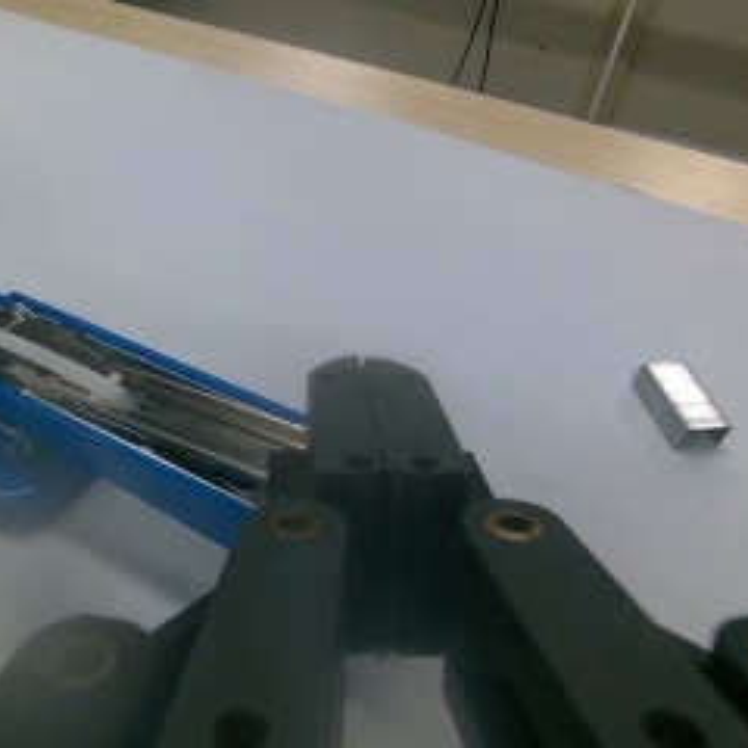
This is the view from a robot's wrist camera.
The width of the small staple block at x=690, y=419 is 0.6 inches.
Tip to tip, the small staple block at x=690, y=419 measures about 1.0 inches.
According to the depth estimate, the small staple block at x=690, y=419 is 6.7 inches from the camera.
